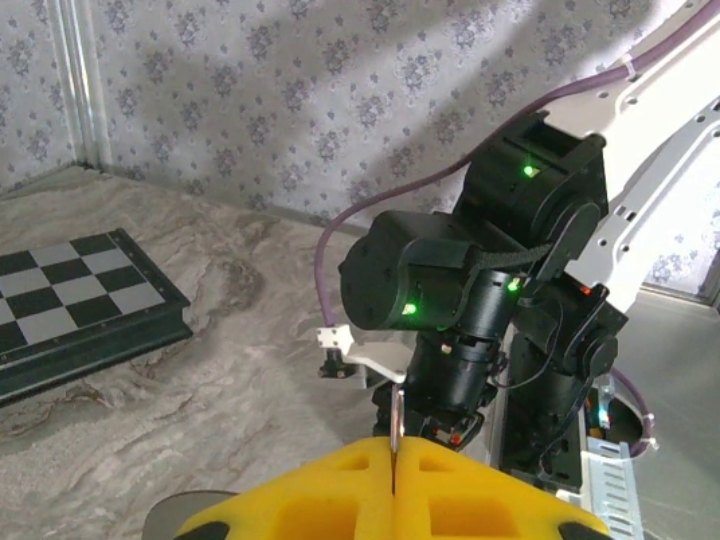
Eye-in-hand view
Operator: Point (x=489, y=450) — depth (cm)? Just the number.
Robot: 46.6
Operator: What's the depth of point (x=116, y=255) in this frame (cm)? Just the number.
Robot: 59.0
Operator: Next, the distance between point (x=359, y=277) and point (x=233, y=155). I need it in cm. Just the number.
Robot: 61.8
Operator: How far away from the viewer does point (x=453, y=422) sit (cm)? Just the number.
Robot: 34.2
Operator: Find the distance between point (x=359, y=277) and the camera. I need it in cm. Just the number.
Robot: 31.6
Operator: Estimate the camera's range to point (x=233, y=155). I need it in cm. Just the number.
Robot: 86.7
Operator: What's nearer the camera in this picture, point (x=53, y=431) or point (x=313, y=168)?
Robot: point (x=53, y=431)
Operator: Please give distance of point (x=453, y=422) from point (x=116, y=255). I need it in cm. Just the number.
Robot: 42.8
